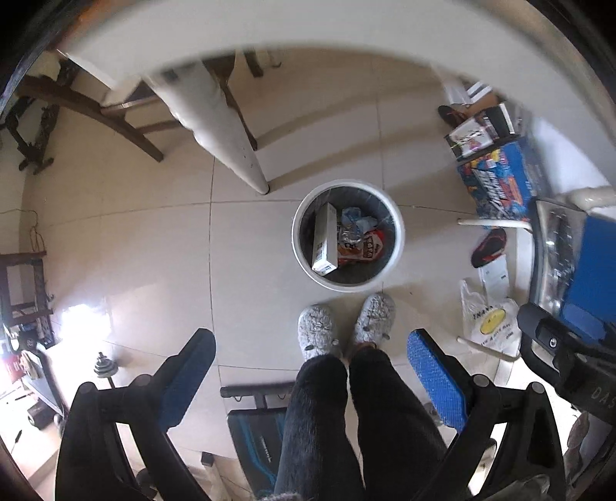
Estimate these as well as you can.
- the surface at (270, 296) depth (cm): 78.2
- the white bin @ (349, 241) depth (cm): 59.9
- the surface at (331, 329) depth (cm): 73.2
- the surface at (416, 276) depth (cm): 79.4
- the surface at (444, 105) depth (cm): 73.2
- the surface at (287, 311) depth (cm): 78.8
